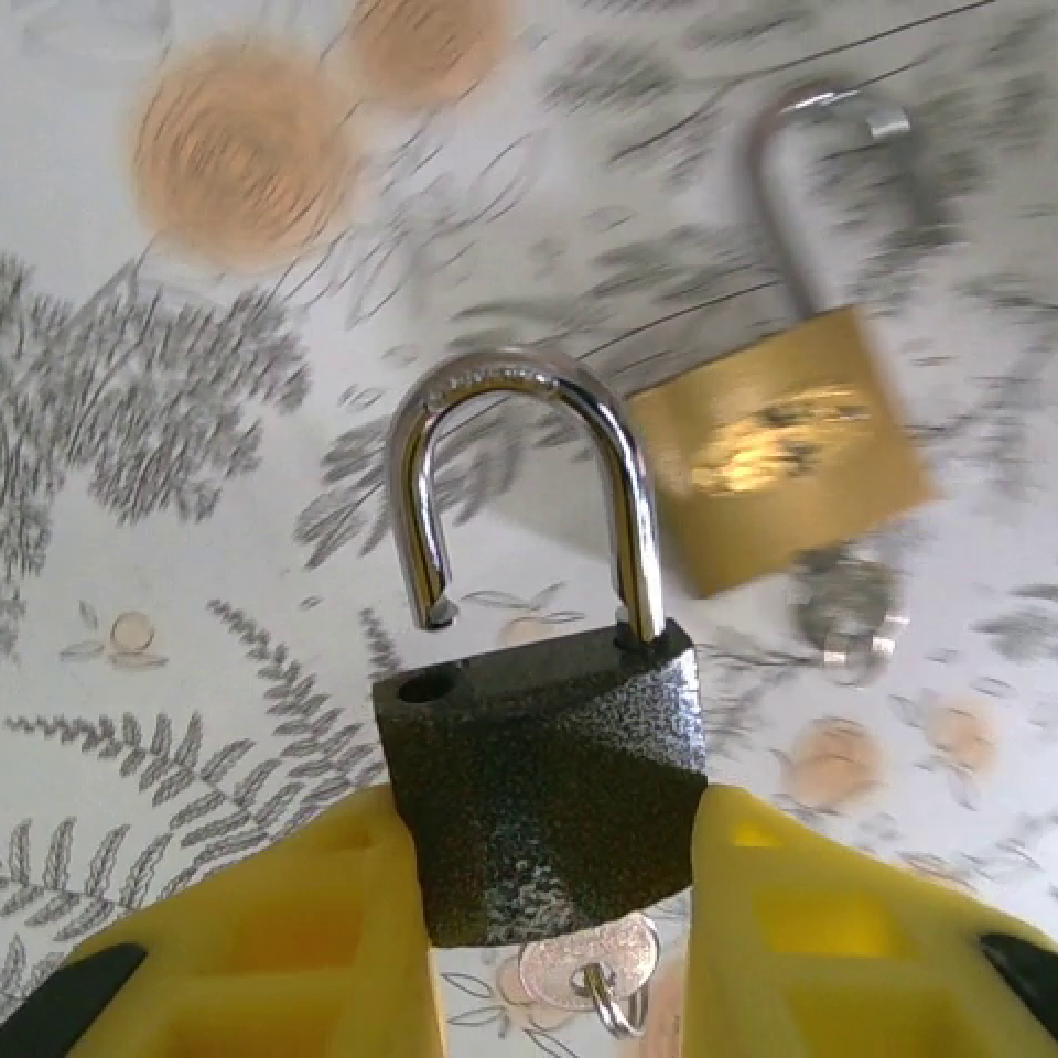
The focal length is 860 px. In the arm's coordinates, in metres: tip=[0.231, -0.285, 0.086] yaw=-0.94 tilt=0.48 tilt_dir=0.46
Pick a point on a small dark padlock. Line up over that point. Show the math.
Small dark padlock: pixel (547, 761)
Where the gripper would land: (564, 844)
Offset right in the image ≈ -0.003 m
Offset up in the image ≈ 0.012 m
Image right, in the arm's axes = (cos(yaw), sin(yaw)) = (cos(-0.94), sin(-0.94)) = (0.590, -0.808)
Image up, in the arm's axes = (-sin(yaw), cos(yaw)) = (0.808, 0.590)
Move = offset right × image right + offset up × image up = -0.003 × (0.590, -0.808) + 0.012 × (0.808, 0.590) = (0.008, 0.010) m
Goal = tip + move = (0.231, -0.285) + (0.008, 0.010) = (0.239, -0.275) m
Length of the move = √(0.008² + 0.010²) = 0.013 m
Lined up to begin with (within 0.02 m)? 0.013 < 0.02, so yes
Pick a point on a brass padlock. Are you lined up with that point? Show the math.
Brass padlock: pixel (783, 452)
Where the gripper would land: (564, 844)
Offset right in the image ≈ 0.044 m
Offset up in the image ≈ 0.048 m
Image right, in the arm's axes = (cos(yaw), sin(yaw)) = (cos(-0.94), sin(-0.94)) = (0.590, -0.808)
Image up, in the arm's axes = (-sin(yaw), cos(yaw)) = (0.808, 0.590)
Move = offset right × image right + offset up × image up = 0.044 × (0.590, -0.808) + 0.048 × (0.808, 0.590) = (0.065, -0.007) m
Goal = tip + move = (0.231, -0.285) + (0.065, -0.007) = (0.296, -0.292) m
Length of the move = √(0.065² + (-0.007)²) = 0.065 m
Lined up (within 0.02 m)? 0.065 ≥ 0.02, so no
